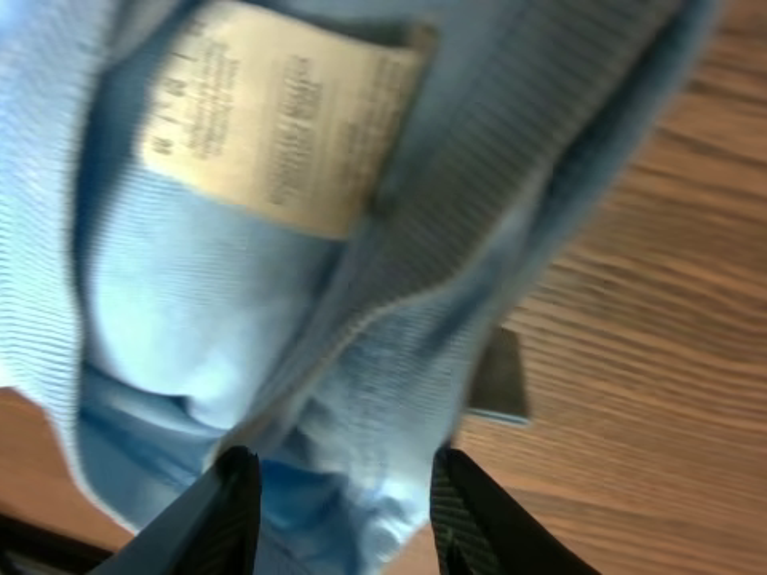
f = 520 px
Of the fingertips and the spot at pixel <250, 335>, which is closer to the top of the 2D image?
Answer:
the spot at pixel <250, 335>
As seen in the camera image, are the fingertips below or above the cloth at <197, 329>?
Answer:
below
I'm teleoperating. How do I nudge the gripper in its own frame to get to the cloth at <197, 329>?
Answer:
left by 2.9 cm, then up by 2.1 cm, then forward by 1.7 cm
